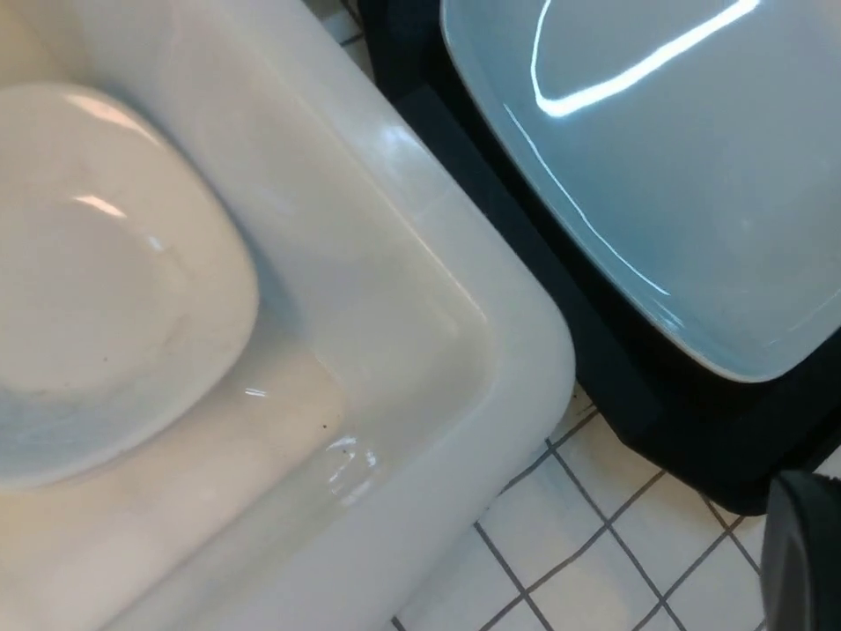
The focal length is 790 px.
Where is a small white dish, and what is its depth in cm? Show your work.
Position in the image: (81, 282)
Endpoints: (112, 100), (112, 456)
Size in the image = 456 - 100 = 356 px
Actual size ≈ 11.9 cm
Depth = focal length · actual size / size in the image = 790 · 11.9 / 356 = 26.4 cm
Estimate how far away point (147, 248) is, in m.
0.285
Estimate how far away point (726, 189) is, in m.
0.397
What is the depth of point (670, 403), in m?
0.356
